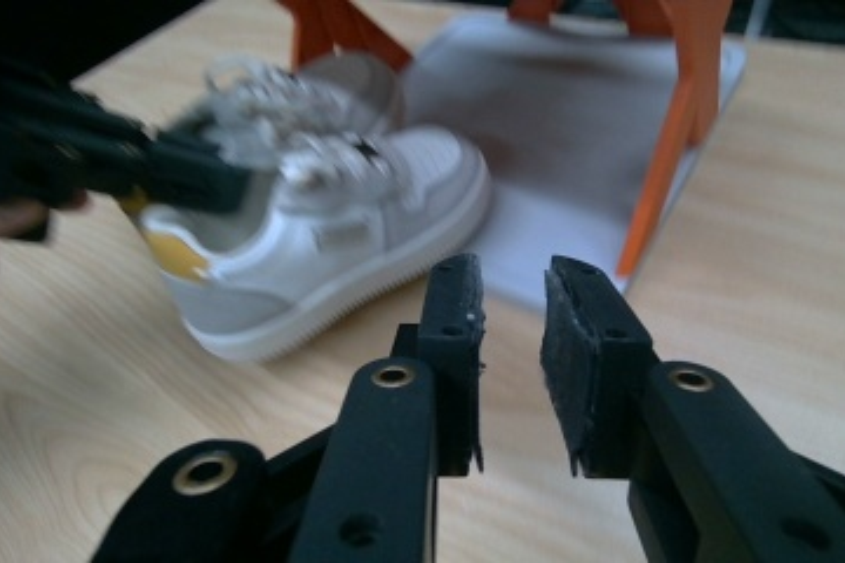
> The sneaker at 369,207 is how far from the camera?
21.8 cm
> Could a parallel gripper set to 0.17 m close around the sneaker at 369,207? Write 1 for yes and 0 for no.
1
